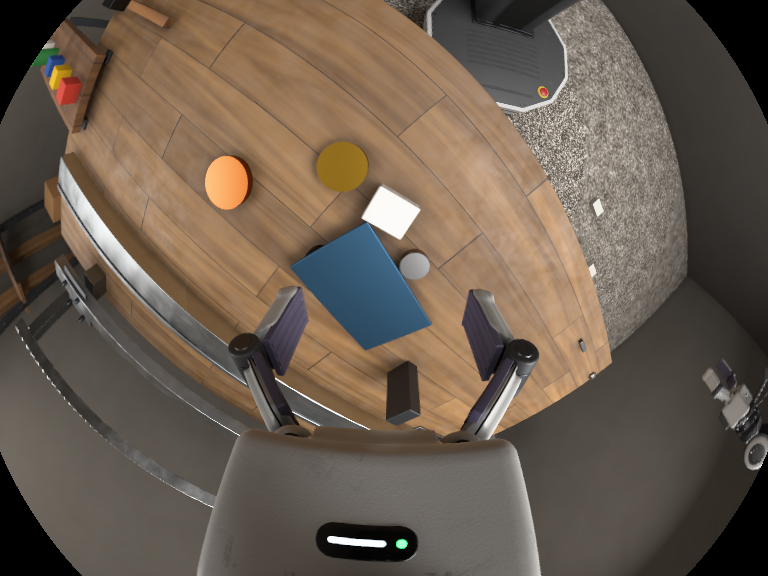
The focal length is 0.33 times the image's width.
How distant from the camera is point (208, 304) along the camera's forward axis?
17.43 inches

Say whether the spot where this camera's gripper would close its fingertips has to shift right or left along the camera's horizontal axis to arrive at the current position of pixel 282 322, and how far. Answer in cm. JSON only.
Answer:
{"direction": "left", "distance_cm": 4.7}

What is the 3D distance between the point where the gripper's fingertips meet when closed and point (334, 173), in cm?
23.9

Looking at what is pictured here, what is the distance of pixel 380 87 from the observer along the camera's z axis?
25.1 centimetres

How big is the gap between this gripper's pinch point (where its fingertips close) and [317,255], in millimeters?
243

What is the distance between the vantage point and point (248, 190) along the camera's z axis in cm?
31.5

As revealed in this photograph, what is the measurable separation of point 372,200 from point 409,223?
5.7 centimetres

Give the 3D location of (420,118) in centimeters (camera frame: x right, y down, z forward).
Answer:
(4.7, -21.9, 27.2)

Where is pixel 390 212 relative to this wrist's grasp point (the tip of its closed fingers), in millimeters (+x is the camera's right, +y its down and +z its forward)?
(8, -108, 177)

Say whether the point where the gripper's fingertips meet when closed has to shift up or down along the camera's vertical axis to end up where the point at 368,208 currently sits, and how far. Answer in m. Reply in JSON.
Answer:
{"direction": "up", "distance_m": 0.113}

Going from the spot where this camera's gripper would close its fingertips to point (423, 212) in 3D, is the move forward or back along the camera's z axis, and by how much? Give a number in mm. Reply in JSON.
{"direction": "forward", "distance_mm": 205}

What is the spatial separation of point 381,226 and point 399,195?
1.87 inches

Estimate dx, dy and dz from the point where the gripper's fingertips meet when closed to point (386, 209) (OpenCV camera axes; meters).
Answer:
(0.003, -0.111, 0.175)

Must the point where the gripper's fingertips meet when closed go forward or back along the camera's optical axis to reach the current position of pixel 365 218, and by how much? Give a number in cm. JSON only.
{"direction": "forward", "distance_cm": 18.2}

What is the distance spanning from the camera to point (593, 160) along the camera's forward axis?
873 millimetres

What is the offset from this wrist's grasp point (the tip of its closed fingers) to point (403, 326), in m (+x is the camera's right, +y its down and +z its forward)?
(0.034, 0.057, 0.302)

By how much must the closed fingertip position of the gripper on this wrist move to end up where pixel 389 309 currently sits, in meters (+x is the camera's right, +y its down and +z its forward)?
(0.009, 0.024, 0.278)

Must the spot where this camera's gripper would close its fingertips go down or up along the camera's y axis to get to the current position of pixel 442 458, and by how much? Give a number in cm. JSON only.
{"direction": "down", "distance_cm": 2.6}

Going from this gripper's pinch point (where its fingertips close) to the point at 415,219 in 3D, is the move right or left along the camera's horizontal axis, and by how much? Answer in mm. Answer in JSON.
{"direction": "right", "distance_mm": 44}

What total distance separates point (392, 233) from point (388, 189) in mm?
59
